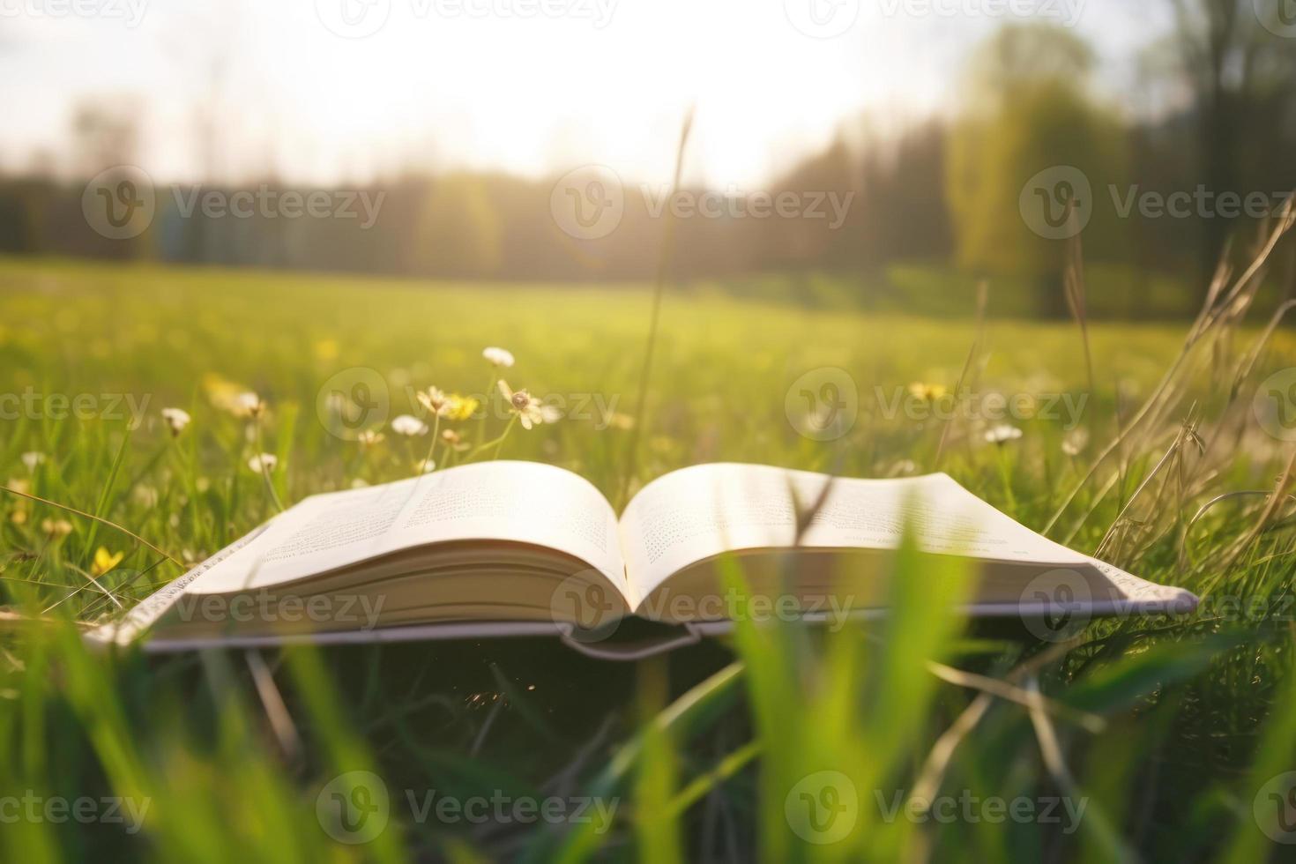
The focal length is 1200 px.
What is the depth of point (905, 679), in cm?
21.5
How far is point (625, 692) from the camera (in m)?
0.330
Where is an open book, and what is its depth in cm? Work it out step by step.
Location: (607, 562)
Edges: (101, 632), (1190, 593)
Size in the image = √((1190 − 101)² + (632 − 593)²) = 1090 px
True size ≈ 30.0 cm
Distance = focal length × true size / size in the image = 1200 × 30.0 / 1090 = 33.0 cm
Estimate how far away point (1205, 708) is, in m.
0.334
